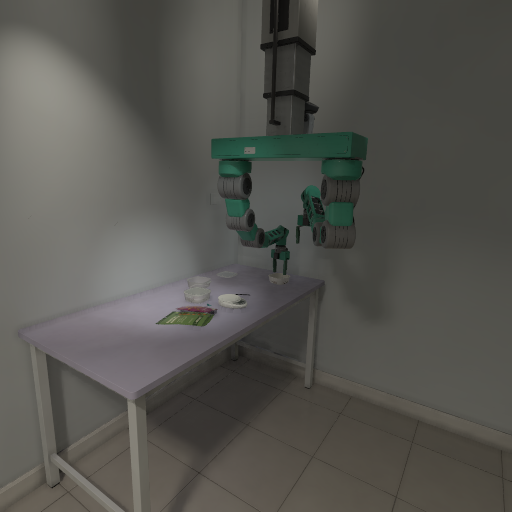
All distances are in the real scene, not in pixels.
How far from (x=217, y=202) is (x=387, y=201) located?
1.059 m

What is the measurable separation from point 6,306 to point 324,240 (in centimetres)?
124.5

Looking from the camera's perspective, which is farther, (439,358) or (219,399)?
(219,399)

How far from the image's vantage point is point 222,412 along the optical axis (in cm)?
207.1

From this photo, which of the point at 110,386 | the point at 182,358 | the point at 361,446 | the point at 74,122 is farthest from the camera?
the point at 361,446

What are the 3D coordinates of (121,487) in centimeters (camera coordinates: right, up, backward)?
(-60.3, -103.9, -155.4)

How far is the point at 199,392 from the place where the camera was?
2.256 m

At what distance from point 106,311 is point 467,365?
188.2 centimetres

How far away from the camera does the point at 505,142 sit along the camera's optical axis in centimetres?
162.2

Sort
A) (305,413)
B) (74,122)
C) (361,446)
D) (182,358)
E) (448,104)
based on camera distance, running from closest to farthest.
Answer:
(182,358), (74,122), (448,104), (361,446), (305,413)

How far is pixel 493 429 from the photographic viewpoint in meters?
1.844

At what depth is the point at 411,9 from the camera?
173.9cm

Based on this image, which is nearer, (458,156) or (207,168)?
(458,156)

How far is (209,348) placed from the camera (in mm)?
1281

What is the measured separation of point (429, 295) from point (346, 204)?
102.8 cm

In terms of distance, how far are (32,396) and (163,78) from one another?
64.26 inches

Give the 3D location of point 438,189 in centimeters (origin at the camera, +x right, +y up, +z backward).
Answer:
(95.1, 34.7, -180.5)

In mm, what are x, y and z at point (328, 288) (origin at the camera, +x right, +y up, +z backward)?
(469, -210, -2241)

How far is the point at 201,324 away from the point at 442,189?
1395mm

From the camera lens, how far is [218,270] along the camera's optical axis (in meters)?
2.368

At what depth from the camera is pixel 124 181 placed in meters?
1.703

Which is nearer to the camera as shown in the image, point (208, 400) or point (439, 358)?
point (439, 358)

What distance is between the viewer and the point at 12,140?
50.53 inches
